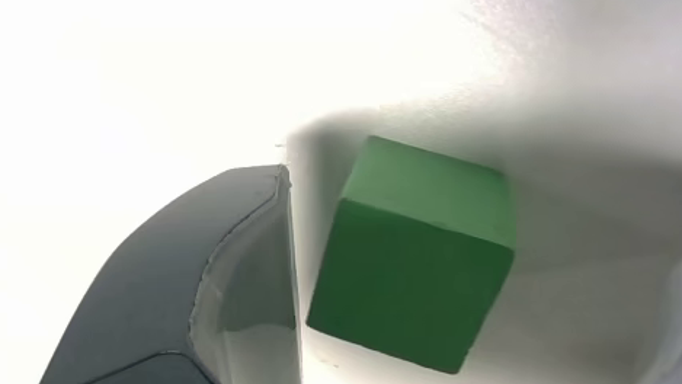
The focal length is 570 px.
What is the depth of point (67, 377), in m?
0.075
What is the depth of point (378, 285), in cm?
13.2
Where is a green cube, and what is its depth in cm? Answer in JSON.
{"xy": [418, 259], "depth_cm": 12.7}
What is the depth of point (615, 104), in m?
0.134
